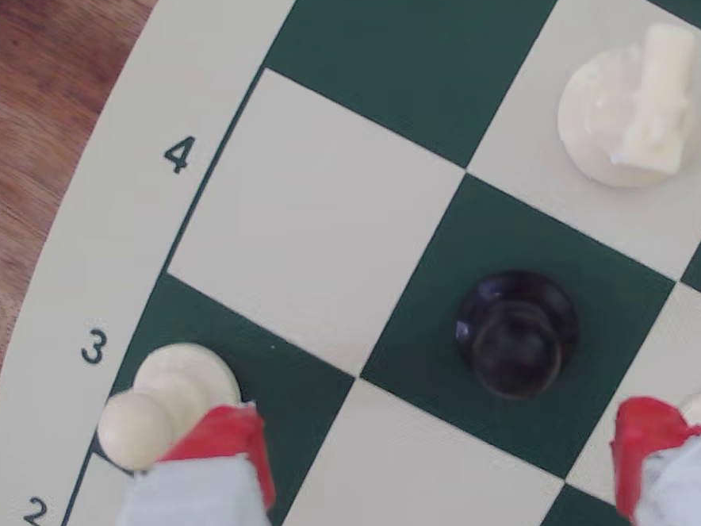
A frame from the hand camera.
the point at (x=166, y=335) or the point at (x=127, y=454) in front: the point at (x=127, y=454)
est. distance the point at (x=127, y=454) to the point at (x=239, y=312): 3.4 cm
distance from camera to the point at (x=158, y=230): 15.9 cm
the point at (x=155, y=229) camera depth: 15.9 cm
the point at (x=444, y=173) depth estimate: 15.0 cm
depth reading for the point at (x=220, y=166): 15.6 cm
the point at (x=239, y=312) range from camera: 15.7 cm
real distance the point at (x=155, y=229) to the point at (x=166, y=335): 1.8 cm
